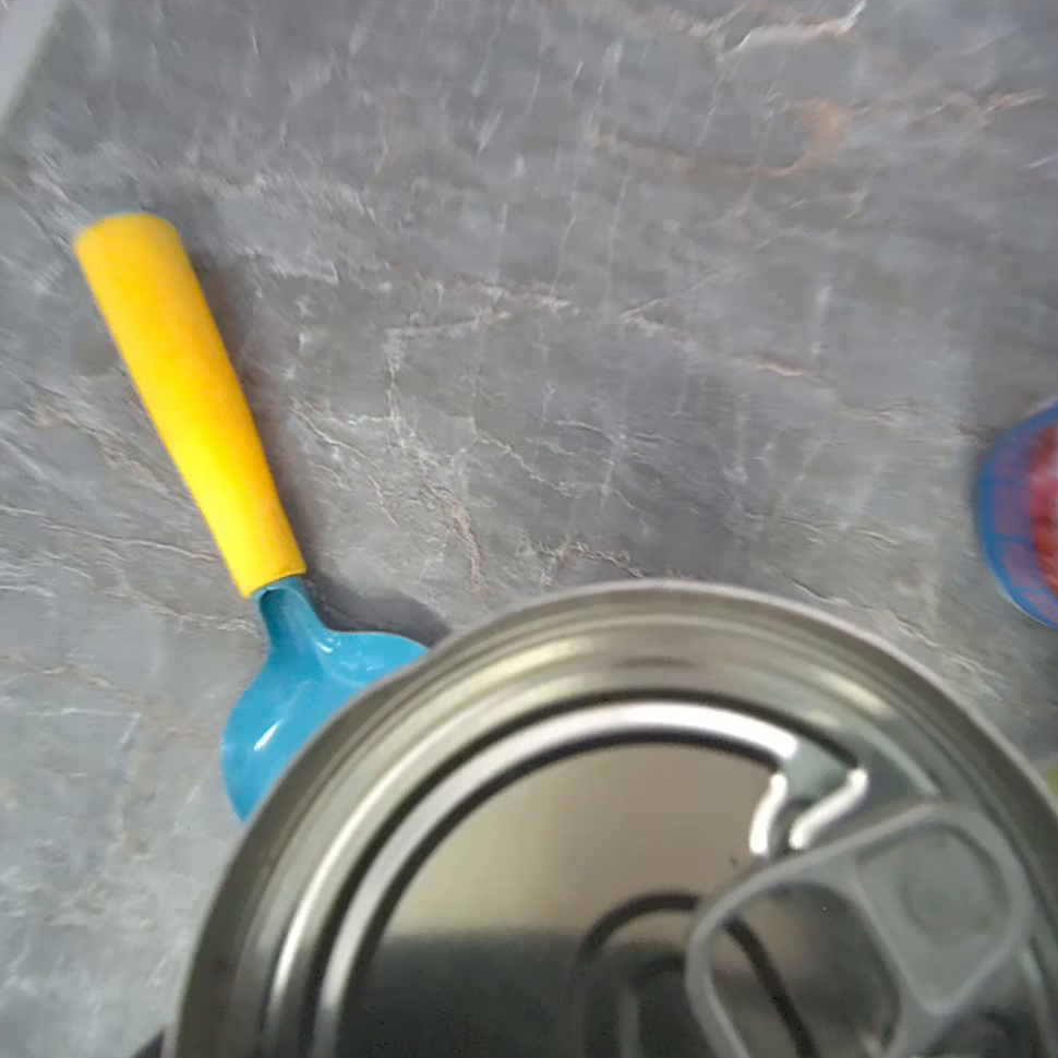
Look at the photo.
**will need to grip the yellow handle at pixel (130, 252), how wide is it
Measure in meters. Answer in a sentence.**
Measured across, the yellow handle at pixel (130, 252) comes to 0.024 meters.

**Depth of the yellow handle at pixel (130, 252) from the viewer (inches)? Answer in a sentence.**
In camera coordinates, the yellow handle at pixel (130, 252) has a depth of 7.7 inches.

